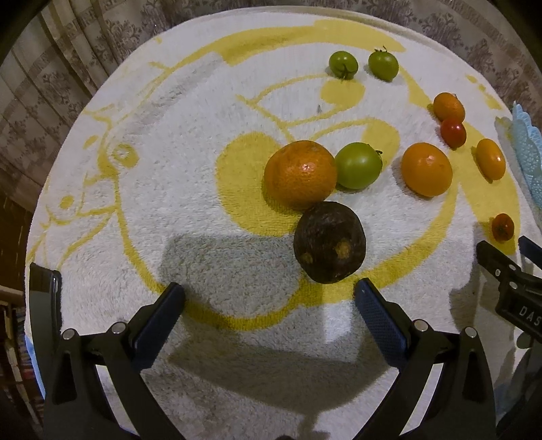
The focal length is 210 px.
In camera coordinates, pixel (224, 309) has a depth of 4.2 inches.
As the crow flies, pixel (253, 135) to pixel (402, 116) is 5.5 inches.
Between pixel (118, 181) and pixel (227, 138), the distance is 3.8 inches.
The distance between the lens and pixel (201, 61) is 6.7 inches.
